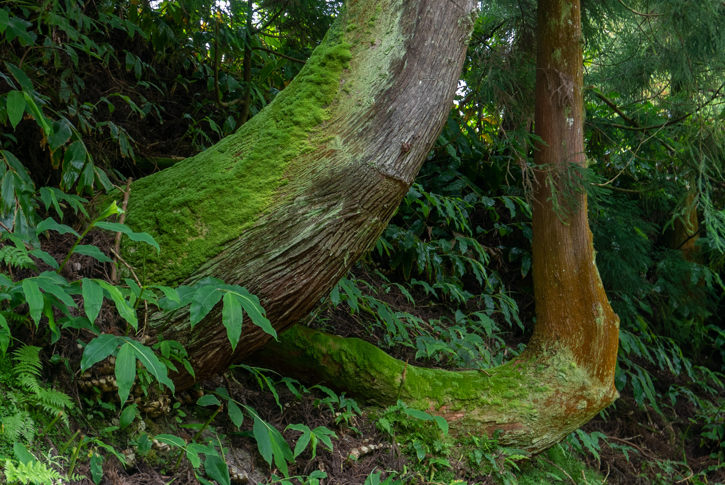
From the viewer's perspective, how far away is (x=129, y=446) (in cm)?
241

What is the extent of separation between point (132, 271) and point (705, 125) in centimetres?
433

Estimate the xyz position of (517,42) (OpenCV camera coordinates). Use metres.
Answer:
(1.36, -1.77, 5.22)

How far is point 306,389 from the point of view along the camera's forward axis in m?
3.60

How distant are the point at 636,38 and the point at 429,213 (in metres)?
2.36

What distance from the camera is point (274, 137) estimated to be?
283 cm

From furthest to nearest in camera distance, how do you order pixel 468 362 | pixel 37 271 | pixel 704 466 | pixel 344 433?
pixel 704 466 → pixel 468 362 → pixel 344 433 → pixel 37 271

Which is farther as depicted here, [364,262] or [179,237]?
[364,262]

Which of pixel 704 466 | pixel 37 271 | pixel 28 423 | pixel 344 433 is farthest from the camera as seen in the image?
pixel 704 466

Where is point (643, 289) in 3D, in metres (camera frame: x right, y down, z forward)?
(3.05, 0.51, 6.61)

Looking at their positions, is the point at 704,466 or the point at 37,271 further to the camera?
the point at 704,466

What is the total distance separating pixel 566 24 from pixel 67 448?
422 cm

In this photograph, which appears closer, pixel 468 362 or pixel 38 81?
pixel 38 81

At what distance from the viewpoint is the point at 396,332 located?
14.3ft

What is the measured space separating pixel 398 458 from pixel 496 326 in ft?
7.38

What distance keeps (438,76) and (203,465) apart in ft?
7.25

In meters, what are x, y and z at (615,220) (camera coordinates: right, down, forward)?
(2.69, -0.24, 6.43)

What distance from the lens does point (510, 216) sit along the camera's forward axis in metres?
6.38

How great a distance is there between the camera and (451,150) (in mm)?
6054

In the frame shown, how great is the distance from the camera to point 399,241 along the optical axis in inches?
208

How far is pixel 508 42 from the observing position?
5.32 meters

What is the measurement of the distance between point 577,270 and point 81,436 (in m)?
3.42

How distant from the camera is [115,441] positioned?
238 cm
